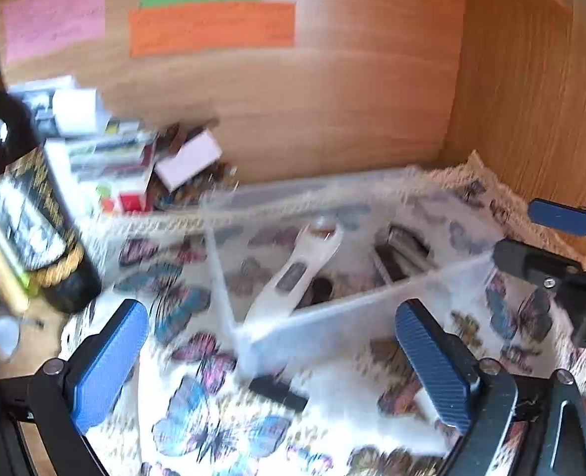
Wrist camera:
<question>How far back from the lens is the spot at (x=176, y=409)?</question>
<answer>Looks like 18.7 cm.</answer>
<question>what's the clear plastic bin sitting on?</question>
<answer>a butterfly-print cloth</answer>
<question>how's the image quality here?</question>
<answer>bright but soft and a bit blurry</answer>
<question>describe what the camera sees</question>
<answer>A gripper with blue pads is over a butterfly-patterned cloth holding a clear bin with a white handheld item and dark objects in it, with a dark bottle at left and a wood panel behind.</answer>
